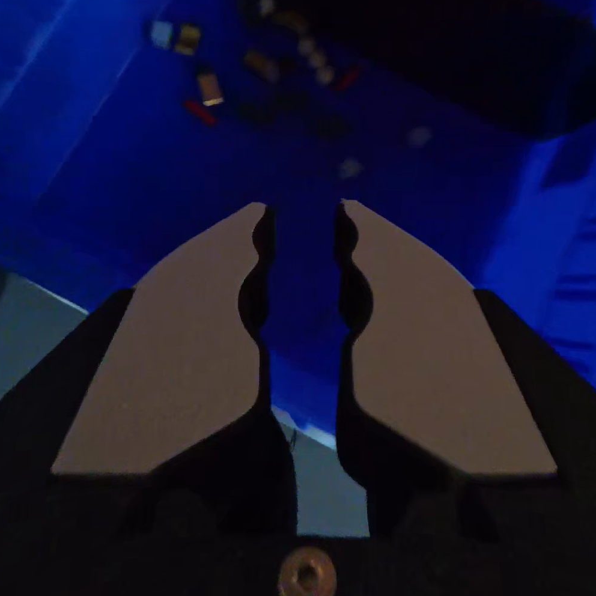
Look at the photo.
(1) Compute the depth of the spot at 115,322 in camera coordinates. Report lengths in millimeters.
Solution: The camera is 88 millimeters from the spot at 115,322.
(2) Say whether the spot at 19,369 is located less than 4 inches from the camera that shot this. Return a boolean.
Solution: False
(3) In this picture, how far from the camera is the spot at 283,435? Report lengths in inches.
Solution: Close to 8.4 inches.
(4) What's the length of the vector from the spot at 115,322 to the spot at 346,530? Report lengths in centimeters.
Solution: I get 16.6 centimeters.
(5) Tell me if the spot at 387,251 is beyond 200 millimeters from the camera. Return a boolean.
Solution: False
